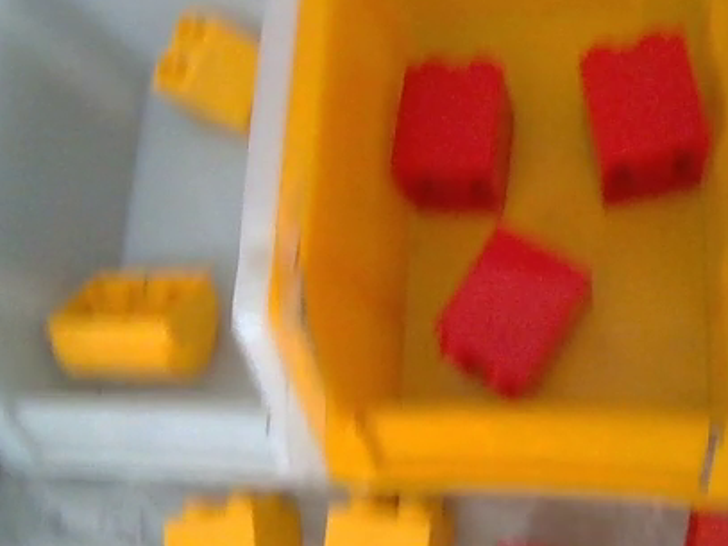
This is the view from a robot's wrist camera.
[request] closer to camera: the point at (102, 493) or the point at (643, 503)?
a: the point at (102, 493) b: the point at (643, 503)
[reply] b: the point at (643, 503)
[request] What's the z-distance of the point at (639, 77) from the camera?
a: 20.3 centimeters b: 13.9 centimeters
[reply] a: 20.3 centimeters
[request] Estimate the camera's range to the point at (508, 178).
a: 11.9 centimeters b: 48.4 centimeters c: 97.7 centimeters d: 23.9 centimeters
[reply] d: 23.9 centimeters
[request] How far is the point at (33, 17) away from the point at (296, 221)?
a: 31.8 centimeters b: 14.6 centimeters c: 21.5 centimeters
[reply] b: 14.6 centimeters
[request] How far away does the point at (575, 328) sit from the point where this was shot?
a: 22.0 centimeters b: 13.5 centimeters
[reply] a: 22.0 centimeters
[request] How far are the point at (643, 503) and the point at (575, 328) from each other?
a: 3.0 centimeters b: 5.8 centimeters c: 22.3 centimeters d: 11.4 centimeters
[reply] b: 5.8 centimeters
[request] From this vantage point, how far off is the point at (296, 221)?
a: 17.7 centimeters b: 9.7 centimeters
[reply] a: 17.7 centimeters
